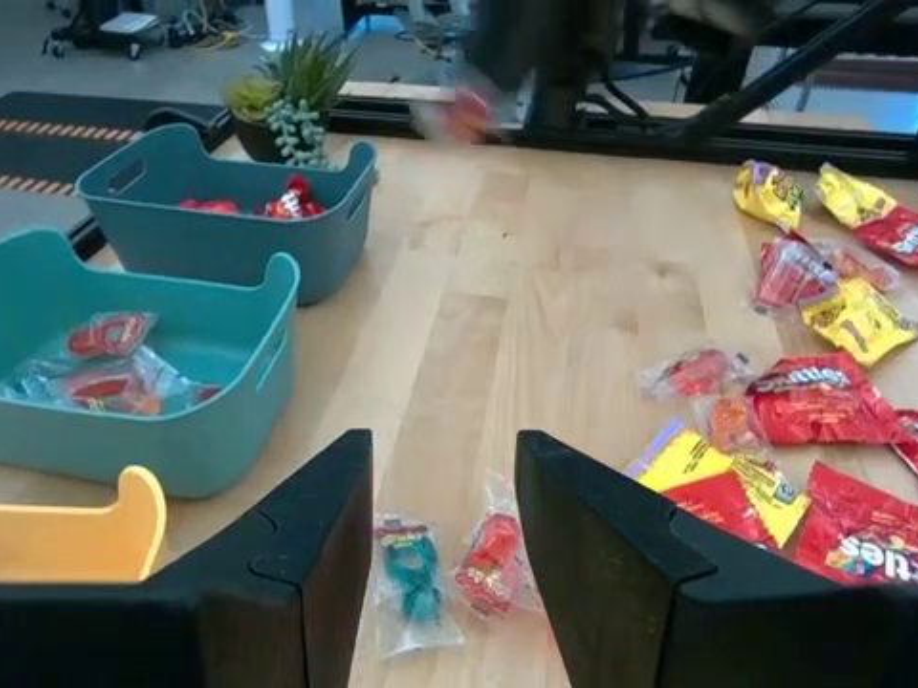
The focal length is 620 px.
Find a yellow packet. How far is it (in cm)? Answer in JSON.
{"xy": [765, 188], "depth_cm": 54.1}
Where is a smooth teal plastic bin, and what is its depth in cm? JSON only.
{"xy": [222, 335], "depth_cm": 40.7}
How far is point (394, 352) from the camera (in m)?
0.420
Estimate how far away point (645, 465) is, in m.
0.328
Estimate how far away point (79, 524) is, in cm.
26.3
